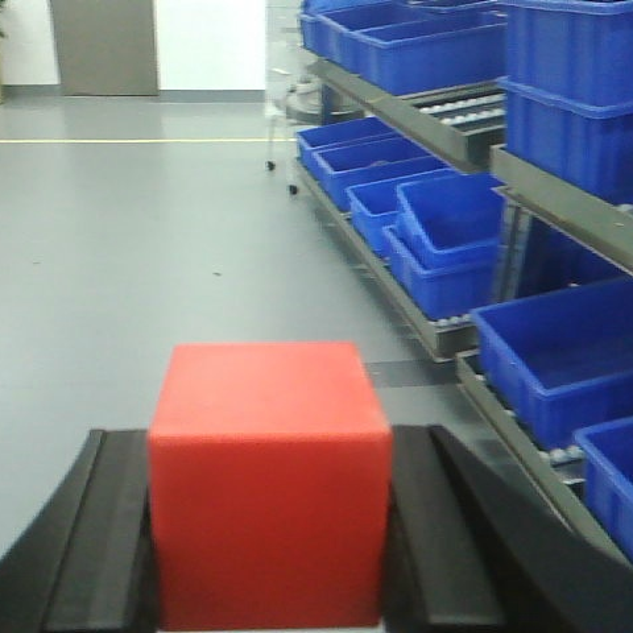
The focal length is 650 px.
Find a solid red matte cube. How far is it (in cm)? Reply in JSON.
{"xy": [269, 435], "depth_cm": 8.7}
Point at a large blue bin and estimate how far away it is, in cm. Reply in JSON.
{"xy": [579, 356], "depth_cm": 155.7}
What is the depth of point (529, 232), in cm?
154.1
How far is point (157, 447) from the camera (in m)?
0.087
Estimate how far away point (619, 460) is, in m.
1.183
